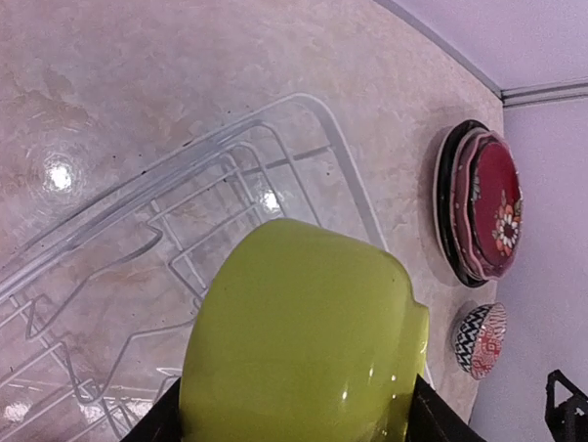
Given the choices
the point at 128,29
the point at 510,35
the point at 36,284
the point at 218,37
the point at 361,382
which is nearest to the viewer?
the point at 361,382

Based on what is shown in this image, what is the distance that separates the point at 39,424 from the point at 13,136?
0.205 m

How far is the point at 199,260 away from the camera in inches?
9.74

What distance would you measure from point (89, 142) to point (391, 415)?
0.227 m

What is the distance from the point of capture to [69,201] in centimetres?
19.4

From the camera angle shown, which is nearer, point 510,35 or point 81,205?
point 81,205

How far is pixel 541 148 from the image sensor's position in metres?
0.550

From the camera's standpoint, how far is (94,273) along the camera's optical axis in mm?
204

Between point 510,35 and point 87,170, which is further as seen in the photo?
point 510,35

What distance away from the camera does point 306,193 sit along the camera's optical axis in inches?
11.77

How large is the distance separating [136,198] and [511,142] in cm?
69.4

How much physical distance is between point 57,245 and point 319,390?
201 millimetres

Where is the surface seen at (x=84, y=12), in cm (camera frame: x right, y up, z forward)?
(-15.2, 15.1, 18.6)

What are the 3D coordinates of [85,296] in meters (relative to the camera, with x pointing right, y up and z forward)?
(-0.141, -0.051, 0.200)

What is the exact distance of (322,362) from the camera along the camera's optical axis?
7.3 centimetres

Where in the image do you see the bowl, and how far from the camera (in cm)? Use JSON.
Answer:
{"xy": [301, 349], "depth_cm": 7.4}

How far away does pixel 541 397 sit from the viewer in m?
0.488

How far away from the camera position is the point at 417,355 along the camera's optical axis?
0.084 metres
